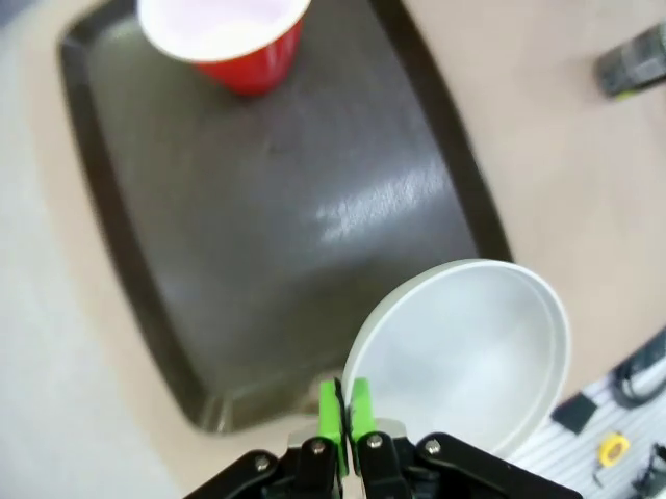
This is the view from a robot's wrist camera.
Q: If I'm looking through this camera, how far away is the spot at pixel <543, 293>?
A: ~14.9 centimetres.
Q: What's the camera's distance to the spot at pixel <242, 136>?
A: ~26.6 centimetres.
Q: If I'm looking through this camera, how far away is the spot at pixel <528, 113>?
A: ~29.6 centimetres.
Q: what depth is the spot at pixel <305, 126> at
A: ~27.3 centimetres.
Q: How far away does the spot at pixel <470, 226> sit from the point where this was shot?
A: ~29.9 centimetres.
